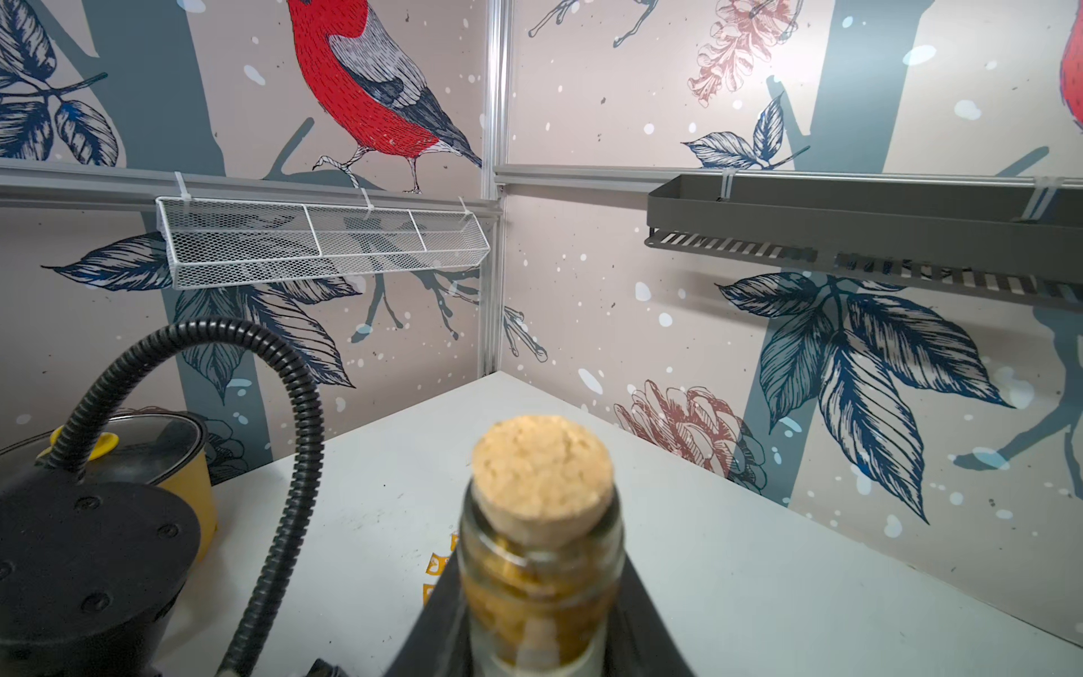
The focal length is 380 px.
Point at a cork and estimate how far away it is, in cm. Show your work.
Location: (541, 470)
Edges: (472, 482), (614, 482)
Span in pixels = 614 − 472 = 142 px
Real span ≈ 2.2 cm
Distance from the camera = focal length × real span ÷ span in pixels = 380 × 2.2 ÷ 142 = 5.9 cm
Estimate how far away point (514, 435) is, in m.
0.066
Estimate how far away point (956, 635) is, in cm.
39.6
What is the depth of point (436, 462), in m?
0.581
